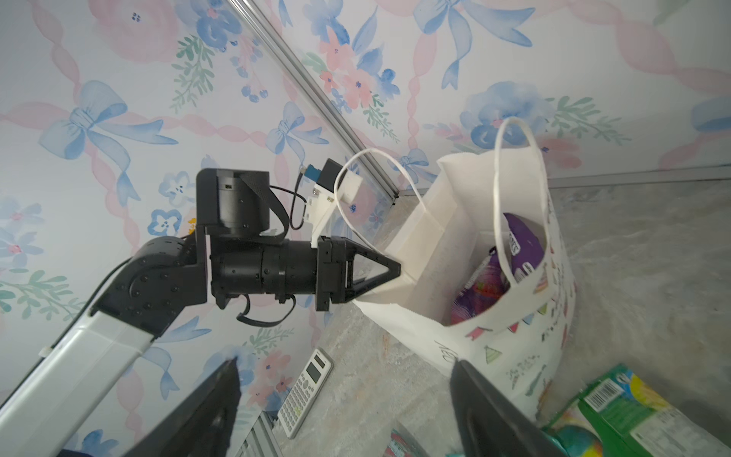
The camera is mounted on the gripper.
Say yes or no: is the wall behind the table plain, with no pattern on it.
No, it has a floral pattern.

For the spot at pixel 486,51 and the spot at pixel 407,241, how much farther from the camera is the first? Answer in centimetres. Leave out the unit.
11.2

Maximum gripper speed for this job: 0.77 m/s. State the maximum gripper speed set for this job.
The maximum gripper speed is 0.77 m/s.

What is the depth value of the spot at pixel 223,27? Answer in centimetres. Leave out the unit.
59.1

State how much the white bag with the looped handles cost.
I can't tell the bag's price from a photo.

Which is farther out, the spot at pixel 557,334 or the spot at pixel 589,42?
spot at pixel 589,42

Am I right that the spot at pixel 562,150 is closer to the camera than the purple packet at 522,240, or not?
no

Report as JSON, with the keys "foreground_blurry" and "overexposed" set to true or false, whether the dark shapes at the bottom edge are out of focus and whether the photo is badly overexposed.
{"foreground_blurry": true, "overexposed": false}

